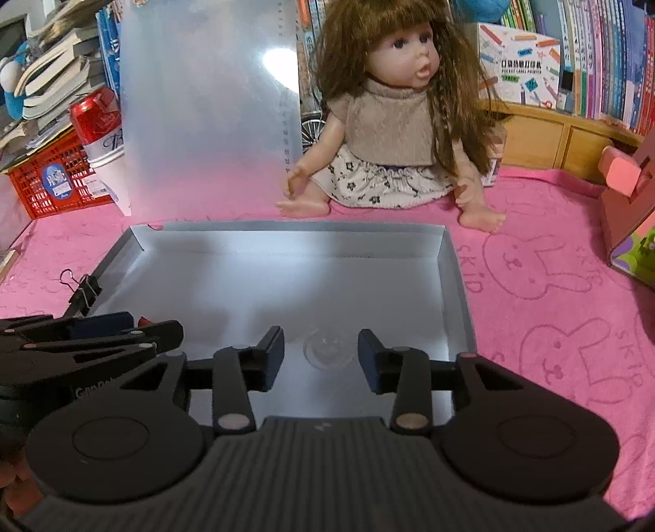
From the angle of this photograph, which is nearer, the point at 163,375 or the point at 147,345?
the point at 163,375

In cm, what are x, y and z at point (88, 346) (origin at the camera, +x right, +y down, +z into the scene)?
(-10.2, 3.7, 10.0)

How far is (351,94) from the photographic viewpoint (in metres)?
0.257

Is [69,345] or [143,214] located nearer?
[69,345]

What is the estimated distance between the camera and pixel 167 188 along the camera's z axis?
12.66 inches

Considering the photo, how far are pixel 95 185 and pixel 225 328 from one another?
1.310 feet

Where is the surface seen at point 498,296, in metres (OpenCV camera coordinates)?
(0.133, 0.028, 0.206)

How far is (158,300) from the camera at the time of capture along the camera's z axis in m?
0.231

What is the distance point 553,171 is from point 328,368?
37.4 centimetres

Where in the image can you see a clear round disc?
(328,352)

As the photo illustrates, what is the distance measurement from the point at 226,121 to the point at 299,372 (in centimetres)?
26.5

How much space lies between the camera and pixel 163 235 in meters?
0.270

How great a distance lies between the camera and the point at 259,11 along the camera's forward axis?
247 mm

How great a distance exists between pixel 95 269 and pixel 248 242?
0.152m

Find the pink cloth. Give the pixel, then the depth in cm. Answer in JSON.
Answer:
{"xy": [553, 287], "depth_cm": 20.2}

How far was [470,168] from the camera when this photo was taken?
9.66 inches

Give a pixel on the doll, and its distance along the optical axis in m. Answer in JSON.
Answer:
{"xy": [393, 123], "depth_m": 0.258}

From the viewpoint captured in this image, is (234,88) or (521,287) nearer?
(521,287)

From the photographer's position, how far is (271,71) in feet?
0.903

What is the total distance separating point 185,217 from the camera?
329 millimetres
